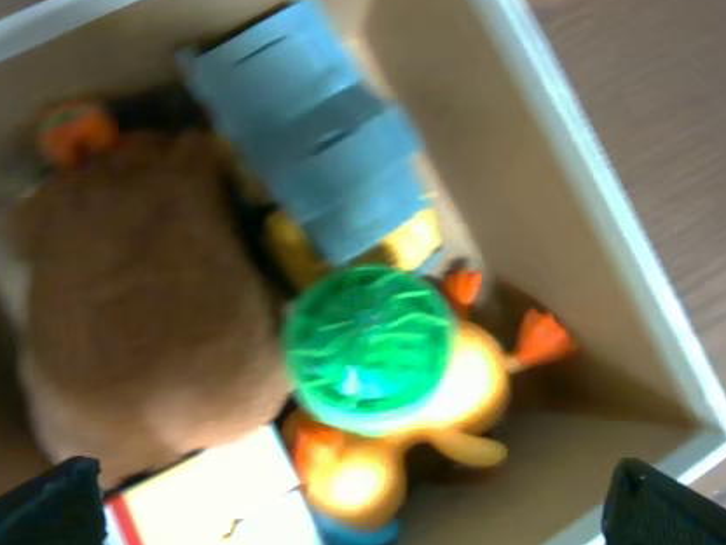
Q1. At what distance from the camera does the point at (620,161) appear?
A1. Its depth is about 27.5 centimetres.

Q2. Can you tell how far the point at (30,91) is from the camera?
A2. It's 15.4 centimetres away.

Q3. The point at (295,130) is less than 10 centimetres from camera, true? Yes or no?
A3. no

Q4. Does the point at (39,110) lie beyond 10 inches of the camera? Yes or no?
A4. no

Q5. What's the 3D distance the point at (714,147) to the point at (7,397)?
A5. Approximately 32.6 centimetres.

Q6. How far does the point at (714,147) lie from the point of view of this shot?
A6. That's 28.6 centimetres.

